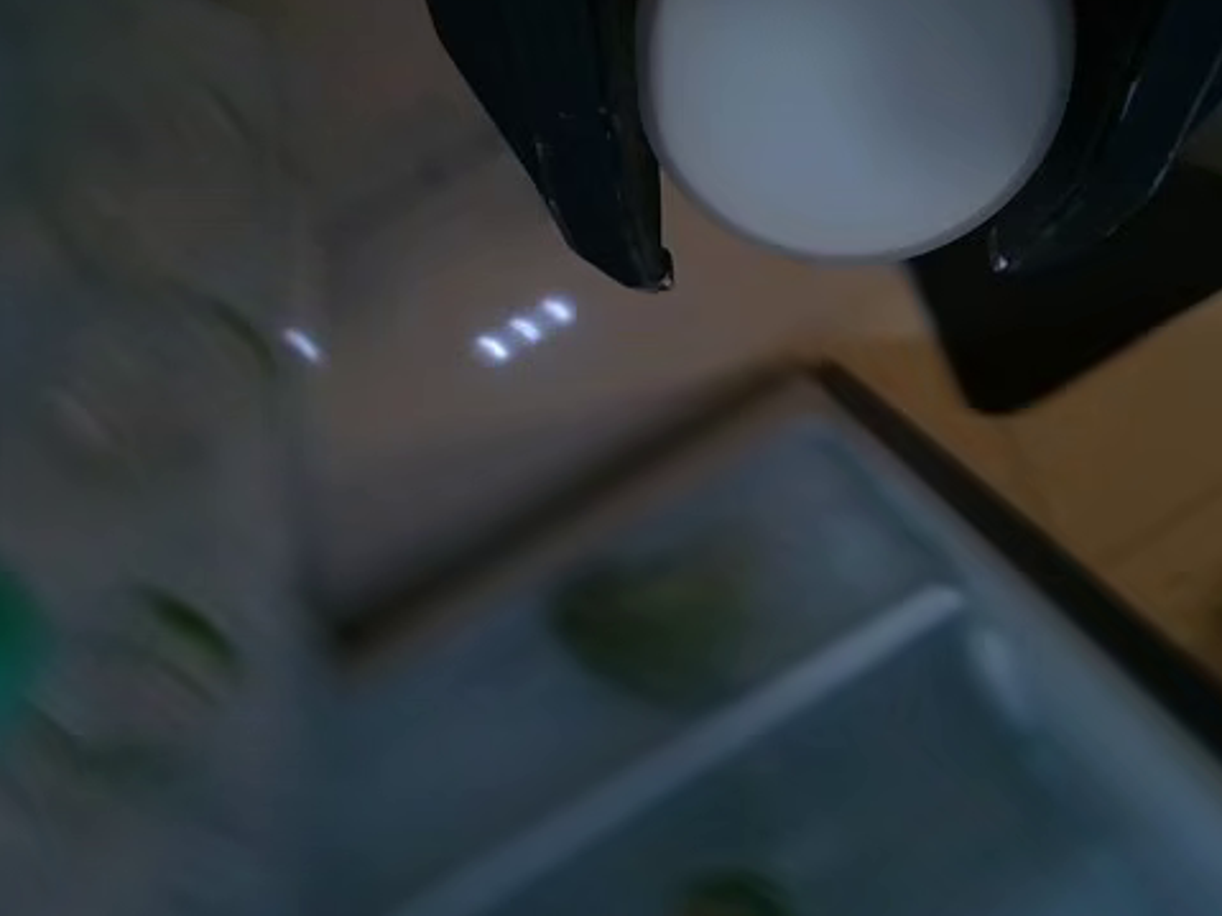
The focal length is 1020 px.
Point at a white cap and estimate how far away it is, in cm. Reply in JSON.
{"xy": [855, 59], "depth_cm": 7.6}
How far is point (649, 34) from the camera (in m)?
0.076
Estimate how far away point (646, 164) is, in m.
0.090
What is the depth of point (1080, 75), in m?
0.083
